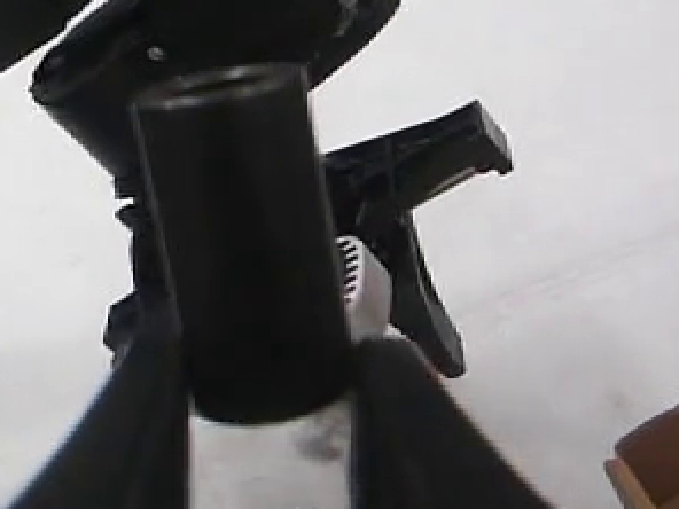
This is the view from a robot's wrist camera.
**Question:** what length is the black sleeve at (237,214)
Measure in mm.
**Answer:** 35

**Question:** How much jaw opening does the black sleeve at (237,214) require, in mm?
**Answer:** 17

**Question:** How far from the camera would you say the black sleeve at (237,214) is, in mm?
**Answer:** 109

